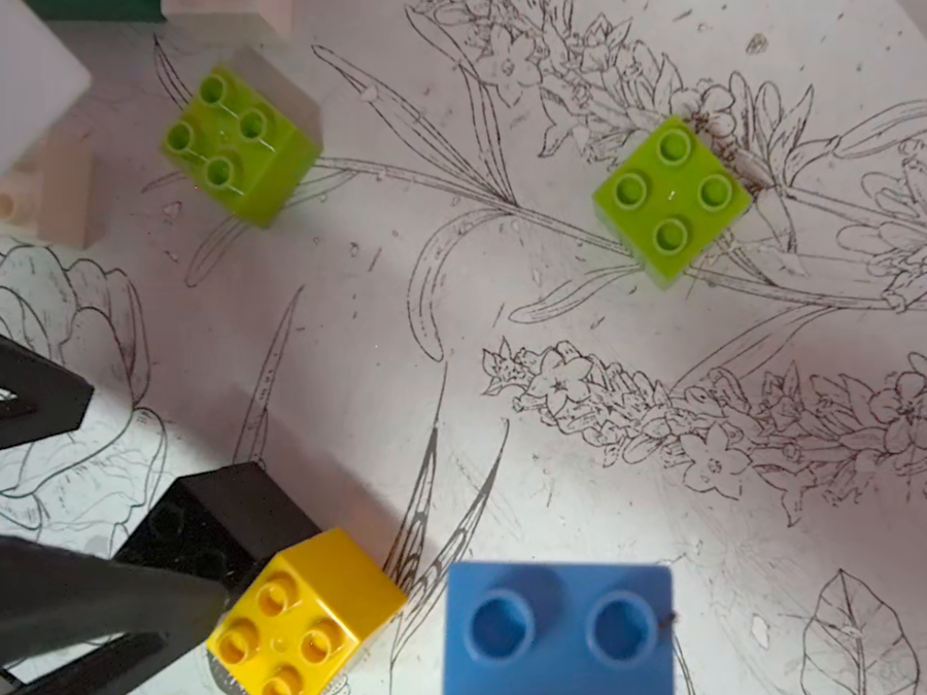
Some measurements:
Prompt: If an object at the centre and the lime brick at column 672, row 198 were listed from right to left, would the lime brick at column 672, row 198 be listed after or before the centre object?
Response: before

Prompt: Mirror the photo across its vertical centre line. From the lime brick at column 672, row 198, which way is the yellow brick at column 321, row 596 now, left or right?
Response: right

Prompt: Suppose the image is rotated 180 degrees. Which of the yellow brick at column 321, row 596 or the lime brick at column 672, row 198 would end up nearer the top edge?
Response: the yellow brick

